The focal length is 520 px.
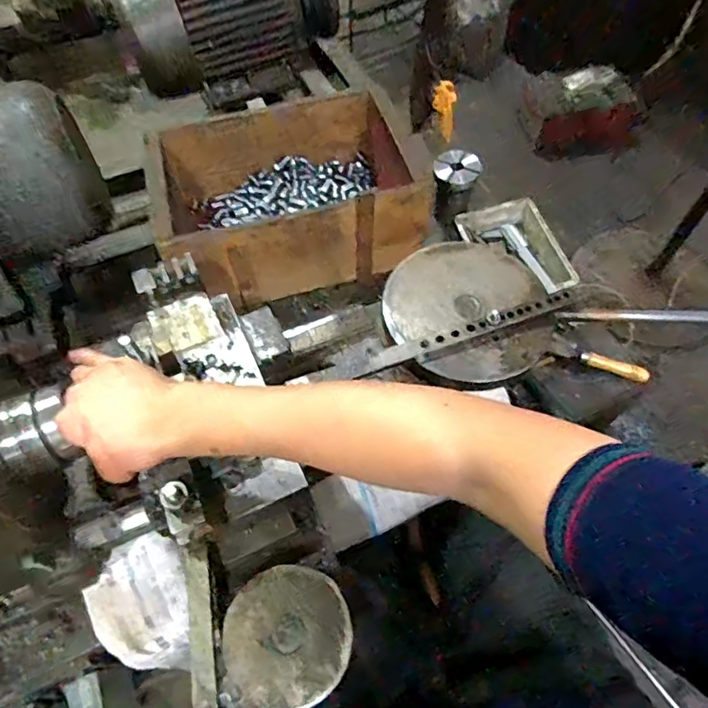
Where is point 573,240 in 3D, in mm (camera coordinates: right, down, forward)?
(789, -410, 1881)

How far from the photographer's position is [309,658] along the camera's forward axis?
400 mm

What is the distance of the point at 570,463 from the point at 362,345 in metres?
0.38

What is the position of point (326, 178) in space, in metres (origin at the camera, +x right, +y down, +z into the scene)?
(-0.044, -0.283, 0.844)

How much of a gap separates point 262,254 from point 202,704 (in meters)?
0.50

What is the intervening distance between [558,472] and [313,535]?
0.27 metres

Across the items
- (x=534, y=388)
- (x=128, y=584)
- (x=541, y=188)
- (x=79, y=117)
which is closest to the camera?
(x=128, y=584)

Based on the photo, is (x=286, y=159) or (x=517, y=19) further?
(x=517, y=19)

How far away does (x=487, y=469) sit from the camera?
28.1cm

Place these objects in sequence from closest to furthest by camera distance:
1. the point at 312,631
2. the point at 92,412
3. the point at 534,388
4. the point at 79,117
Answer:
the point at 92,412, the point at 312,631, the point at 534,388, the point at 79,117

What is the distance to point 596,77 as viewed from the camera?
1.88m

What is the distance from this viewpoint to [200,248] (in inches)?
25.89

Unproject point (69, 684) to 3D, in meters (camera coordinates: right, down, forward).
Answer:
(-0.316, 0.367, 0.582)

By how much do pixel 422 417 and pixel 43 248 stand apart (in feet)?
1.79

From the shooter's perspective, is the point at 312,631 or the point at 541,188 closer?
the point at 312,631

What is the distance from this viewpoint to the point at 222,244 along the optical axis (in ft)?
2.16

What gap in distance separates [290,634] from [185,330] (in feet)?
1.06

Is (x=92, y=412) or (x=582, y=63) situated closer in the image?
(x=92, y=412)

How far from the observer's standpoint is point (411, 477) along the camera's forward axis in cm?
31.6

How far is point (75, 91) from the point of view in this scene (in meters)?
1.04

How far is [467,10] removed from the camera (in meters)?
2.23

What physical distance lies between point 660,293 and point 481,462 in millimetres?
1676

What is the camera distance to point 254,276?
720 millimetres
